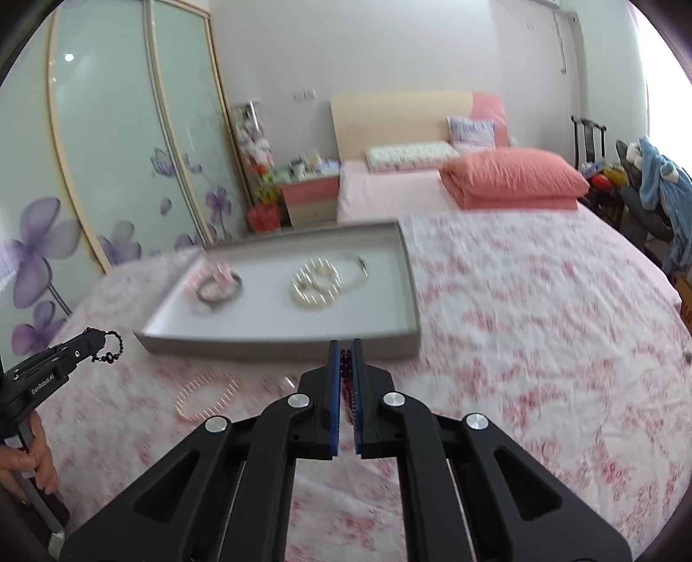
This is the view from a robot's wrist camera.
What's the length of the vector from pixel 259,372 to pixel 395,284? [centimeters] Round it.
17 centimeters

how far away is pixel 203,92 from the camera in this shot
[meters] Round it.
1.45 meters

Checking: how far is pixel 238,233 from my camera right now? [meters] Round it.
2.07 meters

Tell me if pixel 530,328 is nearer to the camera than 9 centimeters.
No

